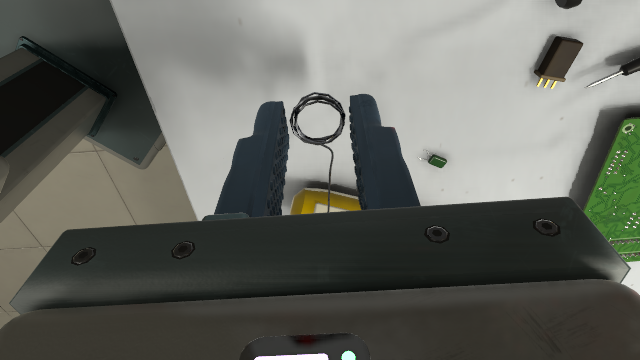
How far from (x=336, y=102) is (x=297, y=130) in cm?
2.1

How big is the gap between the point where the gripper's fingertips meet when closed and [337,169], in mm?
79

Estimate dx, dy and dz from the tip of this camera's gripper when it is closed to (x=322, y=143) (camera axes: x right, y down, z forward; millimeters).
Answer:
(2, 11, 3)

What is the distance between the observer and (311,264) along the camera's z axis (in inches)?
2.69

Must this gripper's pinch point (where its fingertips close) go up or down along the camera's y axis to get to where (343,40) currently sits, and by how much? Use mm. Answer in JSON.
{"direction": "up", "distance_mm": 44}

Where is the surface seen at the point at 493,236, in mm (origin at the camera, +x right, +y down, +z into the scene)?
(33, 11, 70)

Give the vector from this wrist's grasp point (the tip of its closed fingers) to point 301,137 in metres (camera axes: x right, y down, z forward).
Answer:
(-0.007, 0.008, 0.000)

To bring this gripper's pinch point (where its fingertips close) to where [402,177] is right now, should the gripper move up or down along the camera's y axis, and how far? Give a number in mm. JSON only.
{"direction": "down", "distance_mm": 26}

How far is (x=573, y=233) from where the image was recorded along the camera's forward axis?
6.9 centimetres

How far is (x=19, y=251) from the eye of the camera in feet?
4.65

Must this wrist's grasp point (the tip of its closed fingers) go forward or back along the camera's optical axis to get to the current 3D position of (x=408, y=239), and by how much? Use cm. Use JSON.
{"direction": "back", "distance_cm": 9.1}

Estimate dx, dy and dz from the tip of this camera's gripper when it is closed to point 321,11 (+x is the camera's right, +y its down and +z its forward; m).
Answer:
(0.001, -0.054, 0.016)

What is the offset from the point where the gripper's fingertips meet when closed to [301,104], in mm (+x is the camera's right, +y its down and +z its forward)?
(-7, -5, -7)

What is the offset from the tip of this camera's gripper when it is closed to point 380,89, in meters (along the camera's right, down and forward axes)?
(0.034, -0.023, 0.040)

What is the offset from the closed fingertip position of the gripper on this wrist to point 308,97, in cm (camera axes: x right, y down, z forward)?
(-0.4, -0.7, -0.9)

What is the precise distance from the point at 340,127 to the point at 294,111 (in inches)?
0.84

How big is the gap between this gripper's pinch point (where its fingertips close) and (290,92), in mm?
49

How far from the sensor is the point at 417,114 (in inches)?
8.35

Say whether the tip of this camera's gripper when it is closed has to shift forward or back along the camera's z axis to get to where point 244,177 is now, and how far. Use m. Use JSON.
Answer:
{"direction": "back", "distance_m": 0.049}

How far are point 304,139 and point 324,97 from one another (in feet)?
0.07
